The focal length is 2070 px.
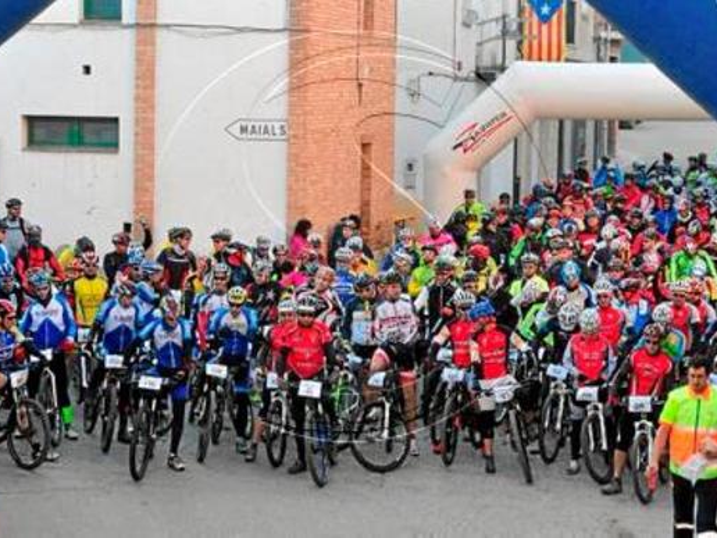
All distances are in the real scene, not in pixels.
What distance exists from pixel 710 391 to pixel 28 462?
5728mm

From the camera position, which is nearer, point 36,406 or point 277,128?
point 36,406

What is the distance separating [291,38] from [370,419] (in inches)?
410

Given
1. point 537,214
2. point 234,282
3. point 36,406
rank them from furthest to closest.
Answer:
1. point 537,214
2. point 234,282
3. point 36,406

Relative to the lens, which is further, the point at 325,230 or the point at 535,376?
the point at 325,230

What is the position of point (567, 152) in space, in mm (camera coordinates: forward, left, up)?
(42547, -4290, 2395)

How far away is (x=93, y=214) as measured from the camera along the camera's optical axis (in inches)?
1037

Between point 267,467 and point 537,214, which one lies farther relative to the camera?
point 537,214

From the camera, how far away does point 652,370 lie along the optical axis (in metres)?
15.1

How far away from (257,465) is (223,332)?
3.54 ft

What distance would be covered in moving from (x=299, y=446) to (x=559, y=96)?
1342 centimetres

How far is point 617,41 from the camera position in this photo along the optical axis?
4852cm

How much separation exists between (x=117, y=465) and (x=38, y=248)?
14.4 ft

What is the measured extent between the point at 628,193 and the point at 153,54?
25.3 feet

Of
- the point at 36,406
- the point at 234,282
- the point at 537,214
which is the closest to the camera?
the point at 36,406

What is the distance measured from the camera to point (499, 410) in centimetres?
1652

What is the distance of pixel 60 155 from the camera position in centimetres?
2635

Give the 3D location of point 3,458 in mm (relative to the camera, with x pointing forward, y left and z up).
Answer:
(16052, 2751, -1464)

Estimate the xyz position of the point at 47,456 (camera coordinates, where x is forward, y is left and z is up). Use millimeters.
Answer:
(15866, 2378, -1437)

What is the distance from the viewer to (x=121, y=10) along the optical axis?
26067 mm

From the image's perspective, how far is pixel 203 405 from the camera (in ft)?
54.9

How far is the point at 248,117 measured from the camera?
26.2 meters

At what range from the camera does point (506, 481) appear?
1568 cm
